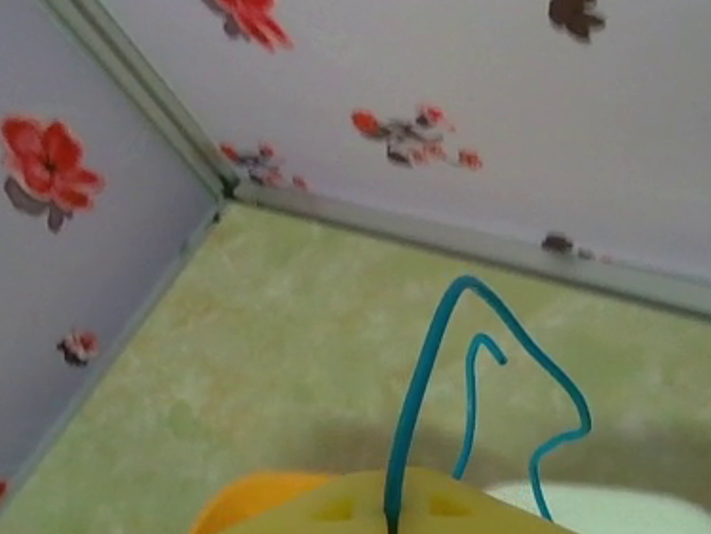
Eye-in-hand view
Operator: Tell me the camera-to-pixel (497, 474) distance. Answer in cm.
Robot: 49.0
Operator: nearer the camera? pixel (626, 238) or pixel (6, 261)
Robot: pixel (626, 238)
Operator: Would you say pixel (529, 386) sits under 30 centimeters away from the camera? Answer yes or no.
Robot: No
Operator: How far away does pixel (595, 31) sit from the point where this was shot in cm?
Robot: 38.9
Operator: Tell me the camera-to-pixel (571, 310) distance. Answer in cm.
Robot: 53.3
